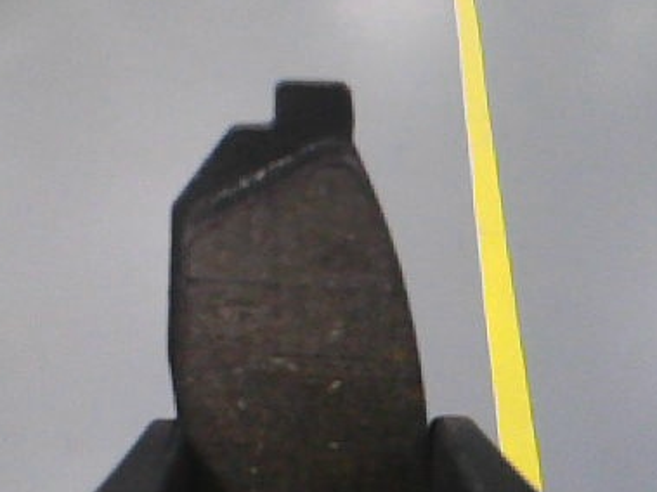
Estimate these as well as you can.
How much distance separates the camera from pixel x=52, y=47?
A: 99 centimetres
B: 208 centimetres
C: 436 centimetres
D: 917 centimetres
B
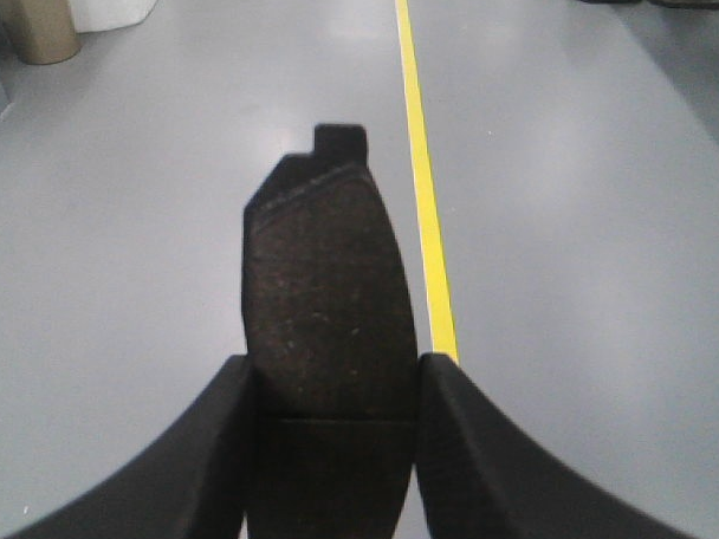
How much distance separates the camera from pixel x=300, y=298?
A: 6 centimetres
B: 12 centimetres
B
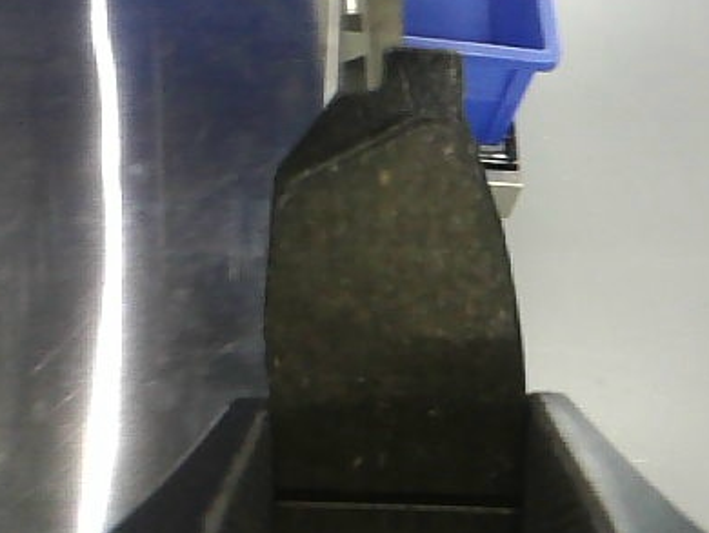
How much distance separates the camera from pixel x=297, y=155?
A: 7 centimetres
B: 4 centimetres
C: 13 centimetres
C
